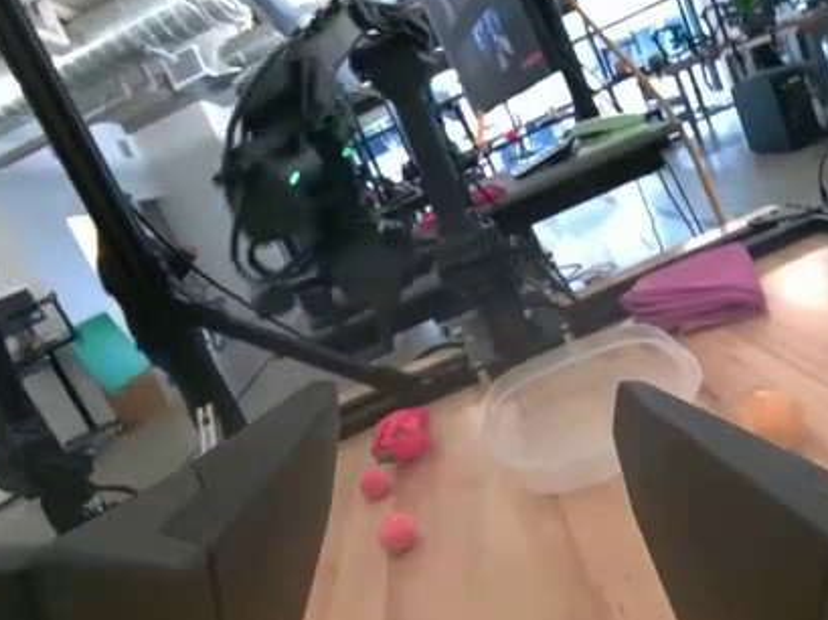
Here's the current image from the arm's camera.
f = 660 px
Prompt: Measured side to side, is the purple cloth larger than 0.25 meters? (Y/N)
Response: N

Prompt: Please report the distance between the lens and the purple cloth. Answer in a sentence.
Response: The camera sees the purple cloth at a depth of 0.647 meters.

